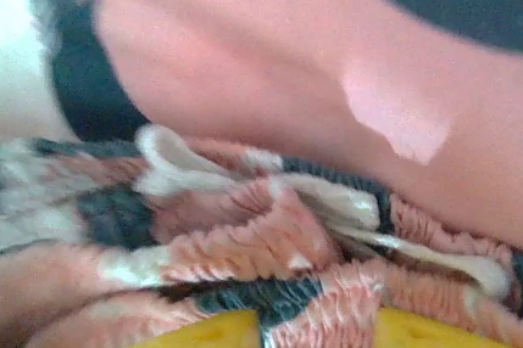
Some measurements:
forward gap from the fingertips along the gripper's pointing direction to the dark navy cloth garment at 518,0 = 2 cm
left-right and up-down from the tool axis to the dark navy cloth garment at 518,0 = right by 4 cm; up by 6 cm
